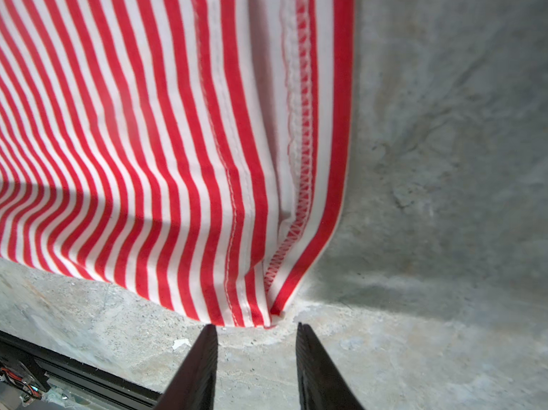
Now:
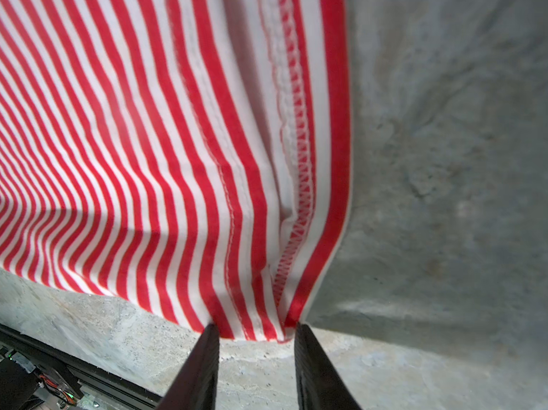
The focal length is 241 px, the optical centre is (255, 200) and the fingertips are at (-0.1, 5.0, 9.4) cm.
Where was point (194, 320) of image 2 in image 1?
[191, 308]
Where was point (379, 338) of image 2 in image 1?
[357, 325]
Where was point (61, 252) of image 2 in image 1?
[52, 236]
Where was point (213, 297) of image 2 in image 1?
[211, 286]
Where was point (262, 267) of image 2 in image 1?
[258, 261]
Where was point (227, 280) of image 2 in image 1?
[227, 271]
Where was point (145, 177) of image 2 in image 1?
[151, 172]
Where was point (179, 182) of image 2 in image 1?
[186, 180]
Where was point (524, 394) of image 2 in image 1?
[467, 370]
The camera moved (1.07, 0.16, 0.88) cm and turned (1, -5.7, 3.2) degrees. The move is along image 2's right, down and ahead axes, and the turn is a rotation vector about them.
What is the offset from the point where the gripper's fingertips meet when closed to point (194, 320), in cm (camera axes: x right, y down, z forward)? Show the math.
Same point in image 1: (191, 308)
Lens distortion: small
Corrected for the turn = (191, 308) rotated by (-1, 5.7, -3.2) degrees = (222, 314)
Parallax in x = 222 − 194 = 28 px
Pixels from centre = 222 − 255 = -33 px
Depth = (focal length × move right − pixels from centre × move ahead) ÷ parallax = (241 × 1.07 − (-33) × 0.88) ÷ 28 = (257.87 − (-29.04)) ÷ 28 = 286.91 ÷ 28 = 10.2 cm
Right of the camera ≈ -2.6 cm
Down from the camera ≈ 4.8 cm
From the fingertips = (right, down, depth) − fingertips = (-2.6, 4.8, 10.2) − (-0.1, 5.0, 9.4) = (-2.5, -0.2, 0.8) cm
Between the fingers? maybe
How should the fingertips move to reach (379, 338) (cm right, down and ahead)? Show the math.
Same point in image 1: (357, 325)
Lens distortion: small
Corrected for the turn = (357, 325) rotated by (-1, 5.7, -3.2) degrees = (395, 330)
Parallax in x = 395 − 379 = 16 px
Pixels from centre = 395 − 255 = 140 px
Depth = (focal length × move right − pixels from centre × move ahead) ÷ parallax = (241 × 1.07 − 140 × 0.88) ÷ 16 = (257.87 − 123.2) ÷ 16 = 134.67 ÷ 16 = 8.4 cm
Right of the camera ≈ 4.3 cm
Down from the camera ≈ 4.6 cm
From the fingertips = (right, down, depth) − fingertips = (4.3, 4.6, 8.4) − (-0.1, 5.0, 9.4) = (4.4, -0.4, -1.0) cm
Between the fingers? maybe
